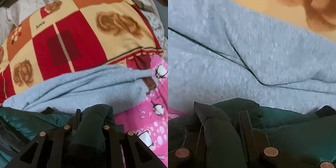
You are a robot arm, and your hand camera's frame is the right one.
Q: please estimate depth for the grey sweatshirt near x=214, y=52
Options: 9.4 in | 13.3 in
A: 9.4 in
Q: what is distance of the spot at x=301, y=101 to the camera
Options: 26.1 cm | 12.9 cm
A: 26.1 cm
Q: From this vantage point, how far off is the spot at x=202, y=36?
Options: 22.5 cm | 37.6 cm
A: 22.5 cm
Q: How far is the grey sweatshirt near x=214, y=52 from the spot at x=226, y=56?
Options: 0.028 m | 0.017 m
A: 0.017 m
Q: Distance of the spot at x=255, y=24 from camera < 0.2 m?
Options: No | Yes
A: No
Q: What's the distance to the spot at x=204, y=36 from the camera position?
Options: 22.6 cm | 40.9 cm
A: 22.6 cm
